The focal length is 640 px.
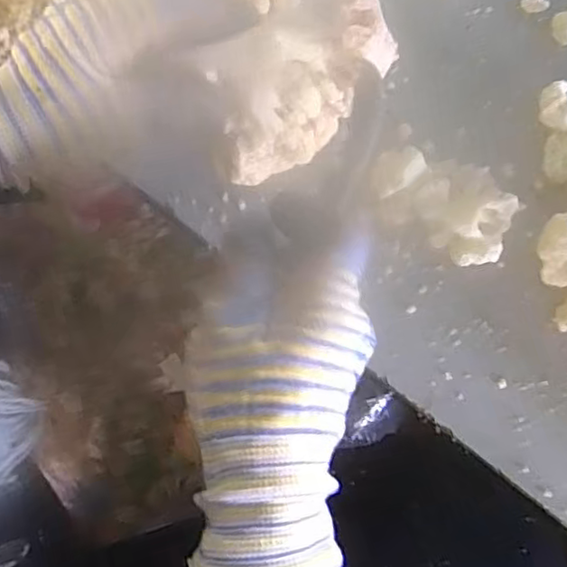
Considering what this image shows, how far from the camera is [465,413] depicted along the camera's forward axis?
33.5cm

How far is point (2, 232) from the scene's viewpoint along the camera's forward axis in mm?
554

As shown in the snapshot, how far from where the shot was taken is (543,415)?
13.32 inches

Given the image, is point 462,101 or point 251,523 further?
point 462,101

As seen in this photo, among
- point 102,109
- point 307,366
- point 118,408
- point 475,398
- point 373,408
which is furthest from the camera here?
point 118,408

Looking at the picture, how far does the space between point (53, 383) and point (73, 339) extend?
0.043 meters

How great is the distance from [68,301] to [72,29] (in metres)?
0.375

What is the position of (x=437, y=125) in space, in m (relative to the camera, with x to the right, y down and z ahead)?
(0.085, -0.088, 0.359)

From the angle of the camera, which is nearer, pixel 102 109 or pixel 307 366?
pixel 307 366

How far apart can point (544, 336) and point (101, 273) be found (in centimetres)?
41.0

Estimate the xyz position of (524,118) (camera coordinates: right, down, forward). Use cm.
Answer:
(13.3, -9.2, 36.2)

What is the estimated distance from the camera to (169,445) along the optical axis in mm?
581

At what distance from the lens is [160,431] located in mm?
579

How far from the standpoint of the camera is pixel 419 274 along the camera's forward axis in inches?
13.57

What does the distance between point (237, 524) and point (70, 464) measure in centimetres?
39.6

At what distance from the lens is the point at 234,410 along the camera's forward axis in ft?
0.737

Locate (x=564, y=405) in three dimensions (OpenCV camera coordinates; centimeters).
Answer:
(14.2, 6.2, 33.9)

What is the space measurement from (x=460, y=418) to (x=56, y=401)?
38.3 cm

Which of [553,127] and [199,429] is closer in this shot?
[199,429]

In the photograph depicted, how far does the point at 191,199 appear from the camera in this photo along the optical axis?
344mm

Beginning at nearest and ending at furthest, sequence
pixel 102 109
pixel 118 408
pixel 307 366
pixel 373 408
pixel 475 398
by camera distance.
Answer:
1. pixel 307 366
2. pixel 102 109
3. pixel 475 398
4. pixel 373 408
5. pixel 118 408

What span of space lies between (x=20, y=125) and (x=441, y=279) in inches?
8.71

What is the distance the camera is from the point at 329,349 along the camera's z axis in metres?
0.228
